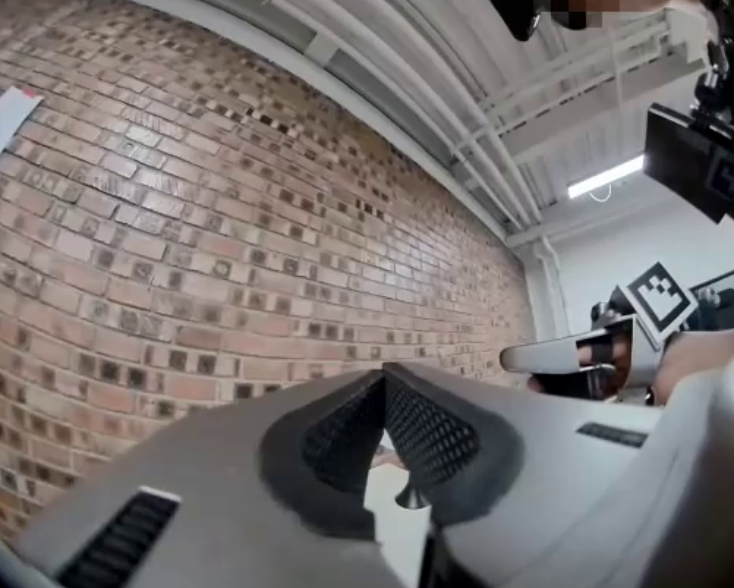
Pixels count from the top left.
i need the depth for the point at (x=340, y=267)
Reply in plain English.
The point at (x=340, y=267) sits about 74.7 cm away.
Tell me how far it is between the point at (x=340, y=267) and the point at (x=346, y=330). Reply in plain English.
Around 21.2 cm, point to point.
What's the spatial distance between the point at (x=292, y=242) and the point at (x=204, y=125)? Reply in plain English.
Just about 47.5 cm.
